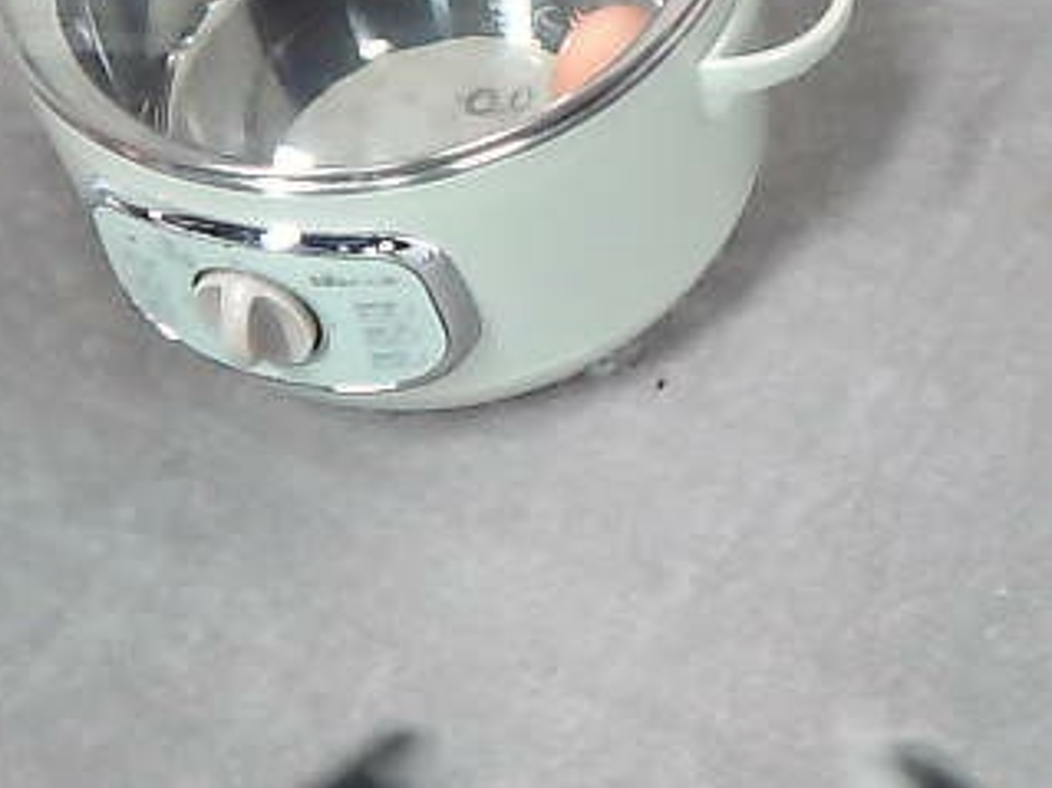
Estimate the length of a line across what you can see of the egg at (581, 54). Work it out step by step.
Actual span ≈ 3.9 cm
Endpoints: (551, 85), (633, 3)
Span in pixels = √((633 − 551)² + (85 − 3)²) = 116 px
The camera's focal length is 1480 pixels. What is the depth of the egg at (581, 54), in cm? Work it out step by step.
Depth = focal length × actual span ÷ span in pixels = 1480 × 3.9 ÷ 116 = 49.8 cm
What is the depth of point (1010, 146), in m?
0.563
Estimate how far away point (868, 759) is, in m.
0.455
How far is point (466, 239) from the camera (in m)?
0.426
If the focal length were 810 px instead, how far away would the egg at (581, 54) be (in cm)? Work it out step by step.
Depth = focal length × actual span ÷ span in pixels = 810 × 3.9 ÷ 116 = 27.2 cm
